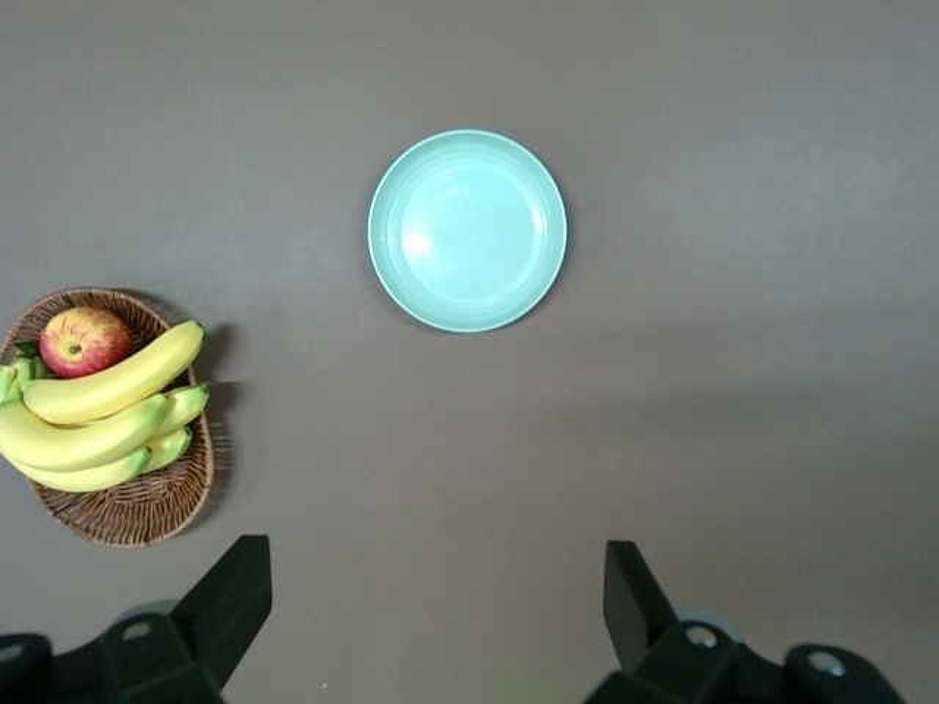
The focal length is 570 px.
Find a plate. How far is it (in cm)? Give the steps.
Pixel: (467, 220)
Edge pixels: (467, 129), (467, 332)
Span in the image = 332 - 129 = 203 px
Real span ~ 20.1 cm
Depth = focal length * real span / span in the image = 570 * 20.1 / 203 = 56.4 cm
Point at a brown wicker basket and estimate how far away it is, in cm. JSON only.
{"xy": [135, 514], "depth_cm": 61.7}
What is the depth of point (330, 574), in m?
0.643
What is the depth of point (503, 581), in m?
0.643
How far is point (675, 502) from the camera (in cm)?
63.0
